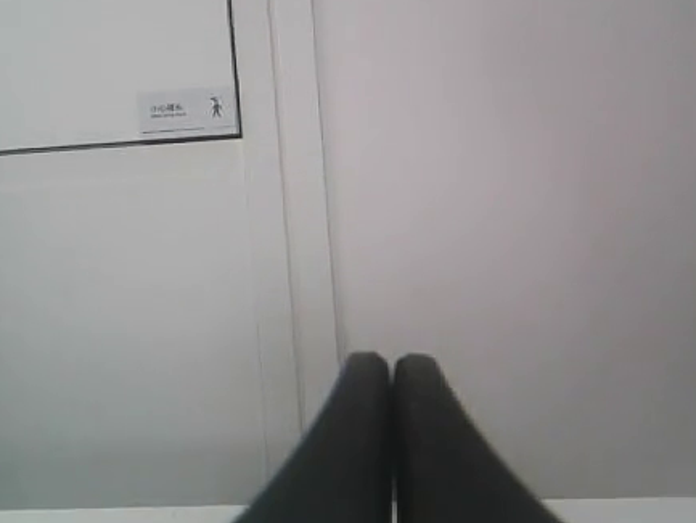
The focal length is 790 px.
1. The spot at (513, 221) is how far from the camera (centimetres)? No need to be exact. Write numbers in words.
Ninety-five centimetres
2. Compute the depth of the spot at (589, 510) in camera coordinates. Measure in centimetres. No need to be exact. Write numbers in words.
Seventy-three centimetres
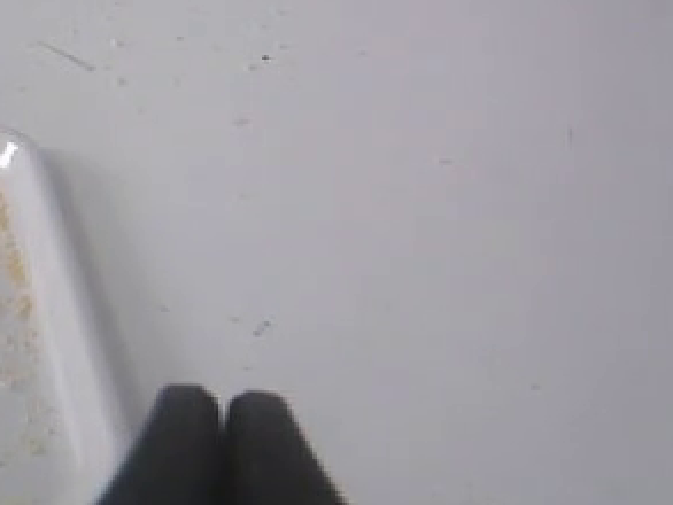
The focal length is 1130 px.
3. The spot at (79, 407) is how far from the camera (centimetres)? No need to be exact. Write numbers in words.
Thirty-two centimetres
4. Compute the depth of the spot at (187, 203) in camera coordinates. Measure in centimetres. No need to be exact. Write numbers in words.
Thirty-nine centimetres
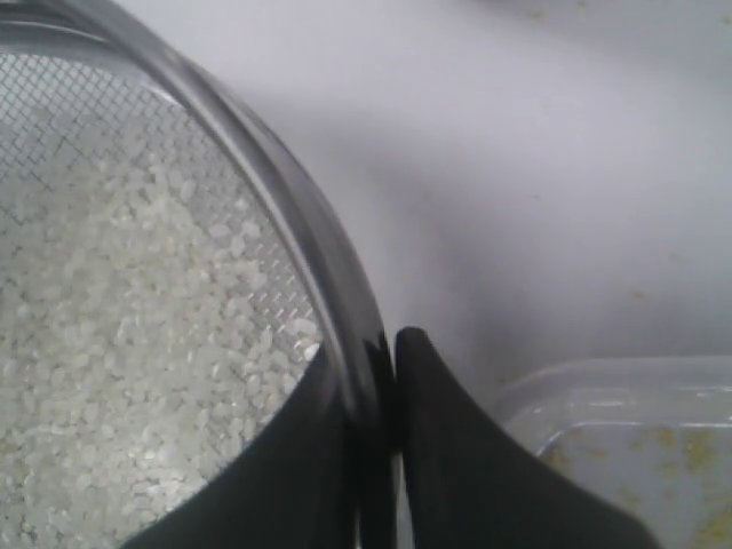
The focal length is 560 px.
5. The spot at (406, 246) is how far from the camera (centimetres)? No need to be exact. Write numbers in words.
Fourteen centimetres
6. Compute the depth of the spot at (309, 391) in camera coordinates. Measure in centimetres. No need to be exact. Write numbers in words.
Ten centimetres
